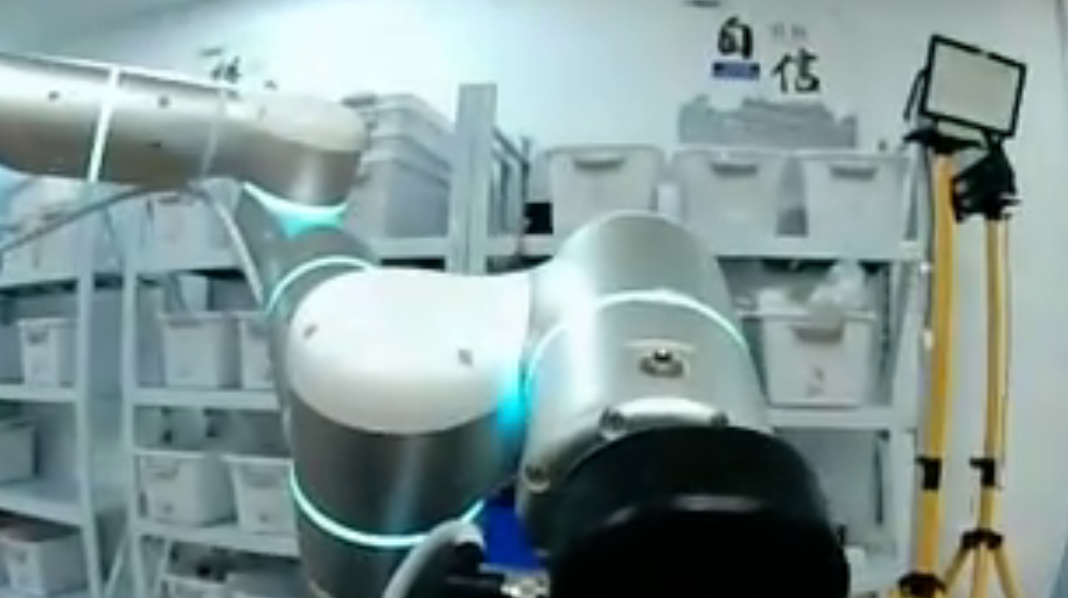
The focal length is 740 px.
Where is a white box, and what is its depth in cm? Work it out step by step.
Location: (597, 180)
Endpoints: (551, 190), (656, 190)
Apparent size = 656 - 551 = 105 px
True size ≈ 26.5 cm
Depth = focal length * true size / apparent size = 740 * 26.5 / 105 = 186.8 cm
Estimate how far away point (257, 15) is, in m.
2.460
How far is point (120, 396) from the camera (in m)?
2.228
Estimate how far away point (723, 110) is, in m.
2.301
